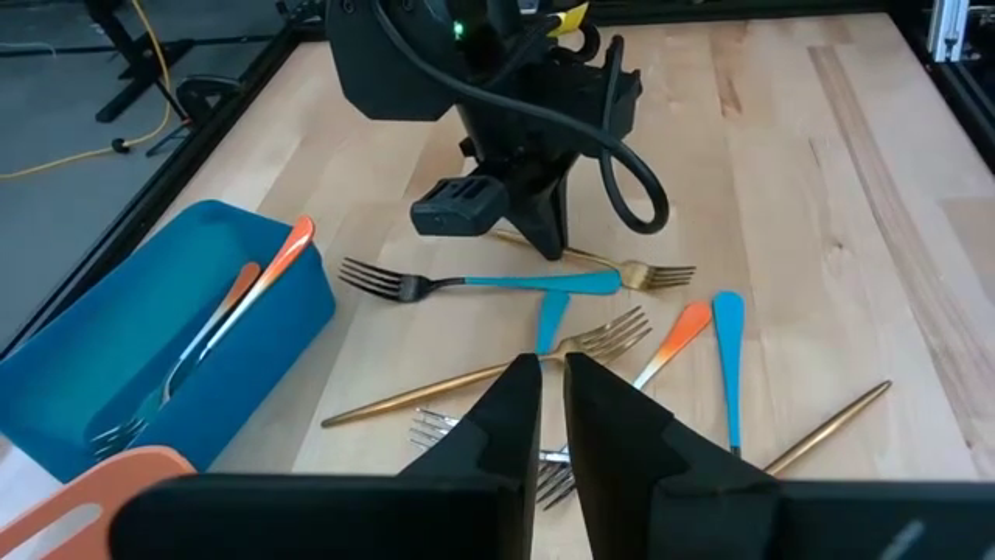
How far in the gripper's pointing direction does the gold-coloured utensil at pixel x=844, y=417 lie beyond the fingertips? 14.2 cm
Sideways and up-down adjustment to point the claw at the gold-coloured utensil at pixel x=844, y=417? Right by 18.1 cm, down by 11.0 cm
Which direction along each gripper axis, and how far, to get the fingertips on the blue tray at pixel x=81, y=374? Left by 29.5 cm, down by 11.6 cm, forward by 19.8 cm
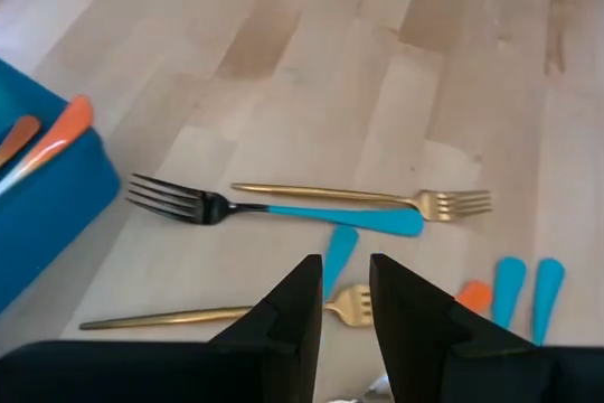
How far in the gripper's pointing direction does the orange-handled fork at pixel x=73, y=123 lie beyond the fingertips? 10.7 cm
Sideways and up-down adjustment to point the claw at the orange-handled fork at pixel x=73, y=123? Left by 14.4 cm, up by 3.0 cm
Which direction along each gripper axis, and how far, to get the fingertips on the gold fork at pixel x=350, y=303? Right by 1.5 cm, down by 8.4 cm, forward by 10.1 cm
